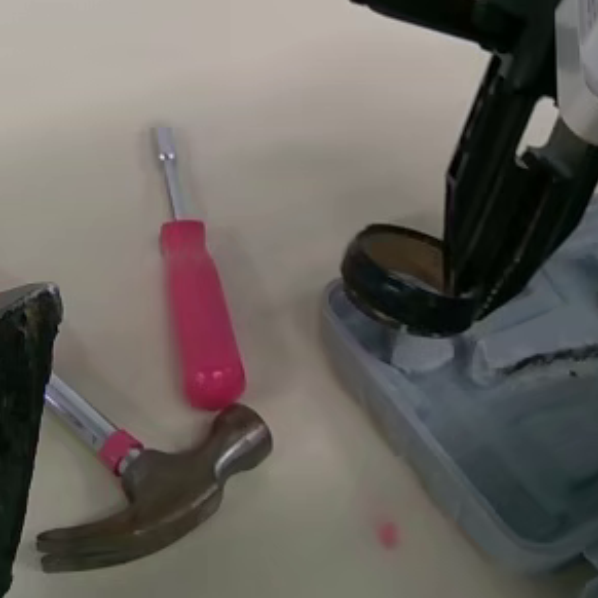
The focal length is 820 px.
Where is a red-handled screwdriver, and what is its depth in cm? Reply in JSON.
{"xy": [194, 311], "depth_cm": 27.0}
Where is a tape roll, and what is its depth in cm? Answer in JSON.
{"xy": [393, 276], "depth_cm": 23.4}
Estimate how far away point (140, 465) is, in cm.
22.6
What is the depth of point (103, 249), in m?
0.313
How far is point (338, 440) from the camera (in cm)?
25.9
